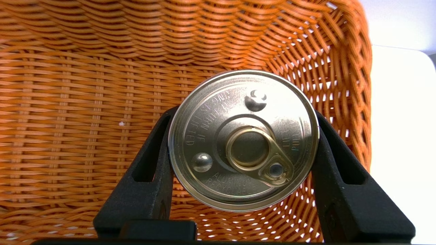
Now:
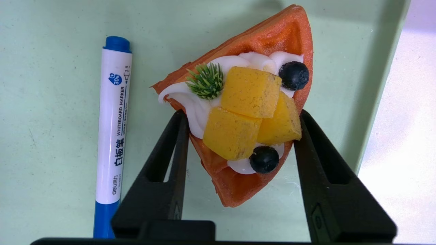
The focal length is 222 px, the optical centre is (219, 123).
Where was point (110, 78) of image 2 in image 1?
out of view
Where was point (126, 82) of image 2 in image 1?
out of view
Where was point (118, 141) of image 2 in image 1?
out of view
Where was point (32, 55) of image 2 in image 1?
out of view
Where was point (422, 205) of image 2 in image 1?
out of view
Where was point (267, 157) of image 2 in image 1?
moved
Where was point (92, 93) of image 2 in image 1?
out of view
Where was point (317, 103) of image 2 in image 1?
out of view
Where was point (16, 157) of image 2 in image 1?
out of view
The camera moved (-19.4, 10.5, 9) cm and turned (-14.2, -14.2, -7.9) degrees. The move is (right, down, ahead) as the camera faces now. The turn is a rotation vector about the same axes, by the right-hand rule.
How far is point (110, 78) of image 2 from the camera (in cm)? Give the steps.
Same point in image 1: out of view, so can't triangulate
Depth by eye ≈ 12.7 cm
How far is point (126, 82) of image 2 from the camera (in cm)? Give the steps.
Same point in image 1: out of view, so can't triangulate
Depth by eye ≈ 13.4 cm
